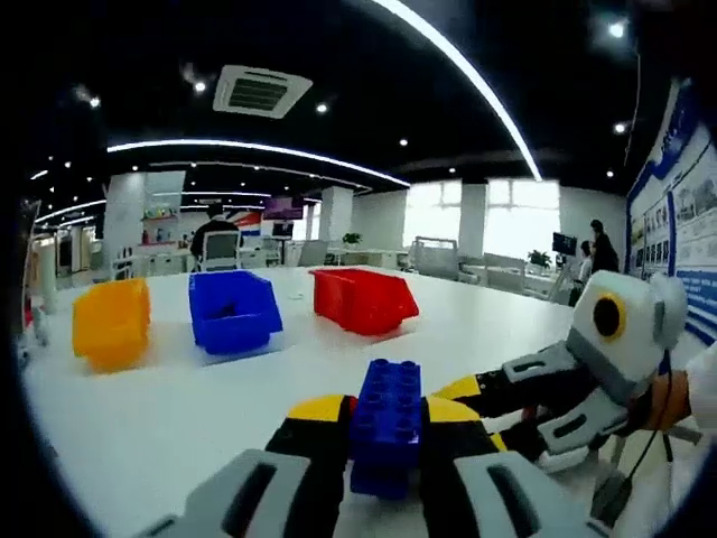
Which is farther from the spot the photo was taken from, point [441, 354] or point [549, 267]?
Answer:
Point [549, 267] lies farther out.
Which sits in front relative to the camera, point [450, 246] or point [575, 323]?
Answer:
point [575, 323]
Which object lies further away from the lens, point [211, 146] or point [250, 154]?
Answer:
Point [250, 154] is deeper.
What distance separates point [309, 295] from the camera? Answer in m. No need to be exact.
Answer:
Looks like 0.6 meters.
